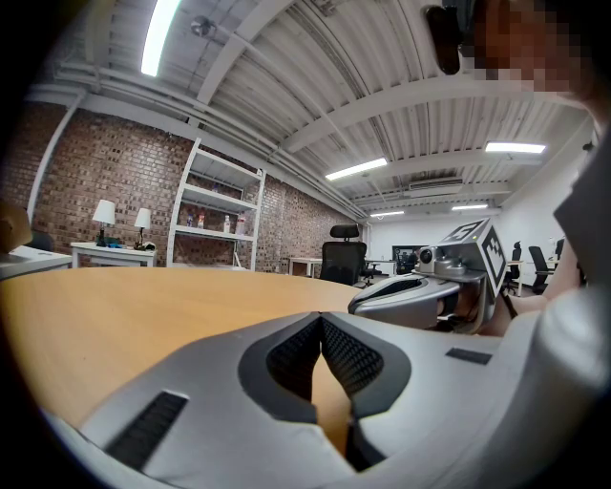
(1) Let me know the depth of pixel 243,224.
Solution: 177.6 centimetres.
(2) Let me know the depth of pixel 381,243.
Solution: 530.3 centimetres.
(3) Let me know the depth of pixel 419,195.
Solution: 372.1 centimetres.
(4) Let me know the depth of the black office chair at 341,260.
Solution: 151.9 centimetres.
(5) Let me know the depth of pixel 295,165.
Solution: 281.1 centimetres.
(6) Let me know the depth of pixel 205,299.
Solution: 27.8 centimetres.
